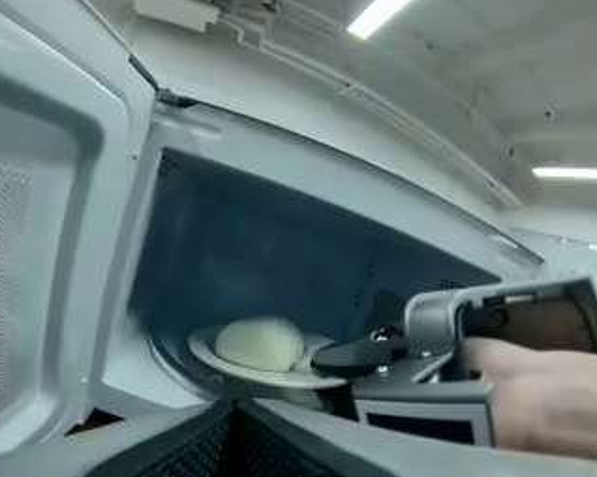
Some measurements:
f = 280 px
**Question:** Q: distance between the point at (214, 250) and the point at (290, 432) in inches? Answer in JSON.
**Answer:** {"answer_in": 14.4}

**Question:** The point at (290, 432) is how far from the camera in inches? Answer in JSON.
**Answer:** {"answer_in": 3.0}

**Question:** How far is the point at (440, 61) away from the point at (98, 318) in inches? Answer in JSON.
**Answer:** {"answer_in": 172.3}

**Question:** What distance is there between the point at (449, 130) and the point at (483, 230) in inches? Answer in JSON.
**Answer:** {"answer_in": 170.2}

